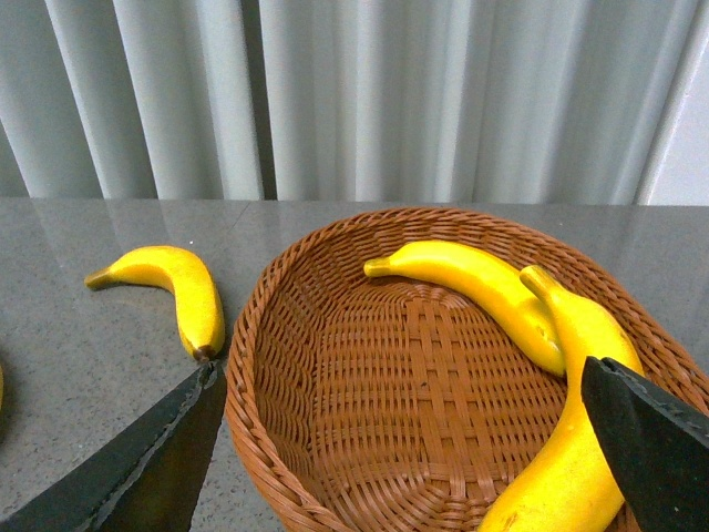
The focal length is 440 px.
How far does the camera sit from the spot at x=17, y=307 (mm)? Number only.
395
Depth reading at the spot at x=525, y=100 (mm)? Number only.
576
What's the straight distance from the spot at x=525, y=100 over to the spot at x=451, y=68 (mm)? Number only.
111
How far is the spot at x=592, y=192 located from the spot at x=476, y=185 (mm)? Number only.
164
